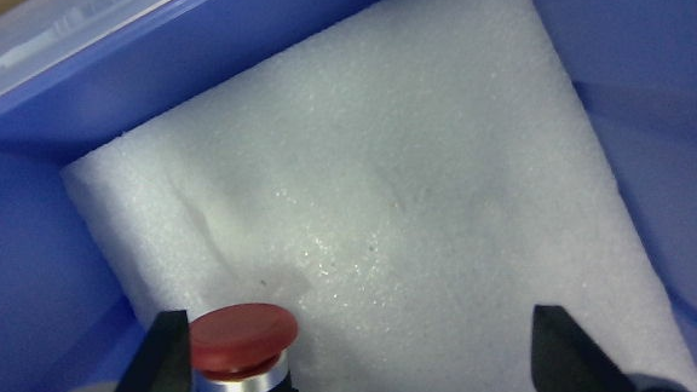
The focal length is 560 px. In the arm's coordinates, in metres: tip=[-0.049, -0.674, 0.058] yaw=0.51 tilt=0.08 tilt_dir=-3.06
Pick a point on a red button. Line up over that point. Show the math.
Red button: pixel (235, 338)
Where the gripper would land: (357, 284)
Error right in the picture ≈ -0.035 m
Error up in the picture ≈ -0.006 m
Picture right, in the arm's axes = (cos(yaw), sin(yaw)) = (cos(0.51), sin(0.51)) = (0.873, 0.488)
Picture up, in the arm's axes = (-sin(yaw), cos(yaw)) = (-0.488, 0.873)
Move = error right × picture right + error up × picture up = -0.035 × (0.873, 0.488) + (-0.006) × (-0.488, 0.873) = (-0.028, -0.022) m
Target = tip + move = (-0.049, -0.674) + (-0.028, -0.022) = (-0.077, -0.696) m
Distance to move = √((-0.028)² + (-0.022)²) = 0.036 m
Lined up already (within 0.02 m)? 0.036 ≥ 0.02, so no
